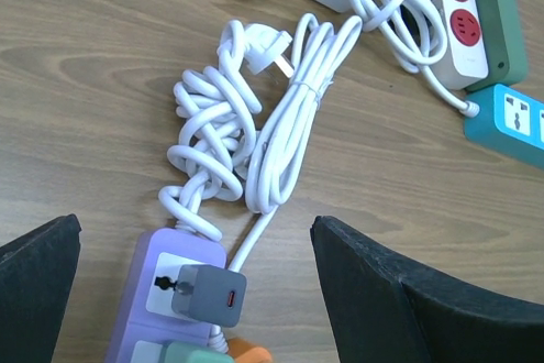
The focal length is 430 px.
Operator: If you covered the right half of this photo with your hand, would most of the purple power strip still be visible?
Options: yes | no
Robot: yes
Operator: If the robot collected items in top-down order as shown in the photo, which of the grey charger or the purple power strip would be collected later?
Options: the purple power strip | the grey charger
Robot: the purple power strip
Operator: If the image is read out row by row starting from the top, is the purple power strip reached before the grey charger?
Options: yes | no
Robot: no
Operator: After a pan to centre the purple power strip that goes twice as far as needed, on which side of centre does the purple power strip end up, left or right?
Options: left | right
Robot: right
